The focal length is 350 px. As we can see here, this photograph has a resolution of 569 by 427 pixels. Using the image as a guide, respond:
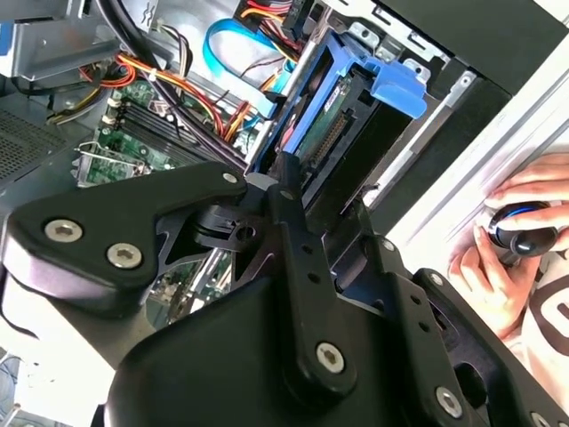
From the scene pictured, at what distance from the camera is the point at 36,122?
35.5cm

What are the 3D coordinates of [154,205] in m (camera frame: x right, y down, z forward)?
(-0.031, -0.002, 0.085)

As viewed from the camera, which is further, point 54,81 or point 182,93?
point 54,81

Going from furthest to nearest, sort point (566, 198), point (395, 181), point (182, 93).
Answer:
point (566, 198)
point (182, 93)
point (395, 181)

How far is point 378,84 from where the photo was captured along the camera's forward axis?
0.120 m

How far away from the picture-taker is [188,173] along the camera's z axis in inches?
4.05

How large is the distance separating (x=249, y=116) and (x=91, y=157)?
0.643ft

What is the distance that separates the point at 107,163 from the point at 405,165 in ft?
1.088

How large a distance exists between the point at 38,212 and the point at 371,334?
0.076 metres

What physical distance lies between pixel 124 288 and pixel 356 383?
0.148 feet

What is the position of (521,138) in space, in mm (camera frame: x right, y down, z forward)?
(251, -77, 367)

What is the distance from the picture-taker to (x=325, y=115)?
0.460 feet

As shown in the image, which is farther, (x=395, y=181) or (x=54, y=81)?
(x=54, y=81)

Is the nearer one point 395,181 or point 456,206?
point 395,181

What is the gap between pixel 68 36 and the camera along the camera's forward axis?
0.243 metres

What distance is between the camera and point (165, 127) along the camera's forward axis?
1.190 feet

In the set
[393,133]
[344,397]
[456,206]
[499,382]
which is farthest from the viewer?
[456,206]

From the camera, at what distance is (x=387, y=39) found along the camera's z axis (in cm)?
19.1

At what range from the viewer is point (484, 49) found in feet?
0.561

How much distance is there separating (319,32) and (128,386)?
0.643ft

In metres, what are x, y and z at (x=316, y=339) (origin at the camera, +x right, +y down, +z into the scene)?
(0.006, 0.024, 0.066)

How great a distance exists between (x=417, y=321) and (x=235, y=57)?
325 mm

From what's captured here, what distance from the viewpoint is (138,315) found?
0.071 meters
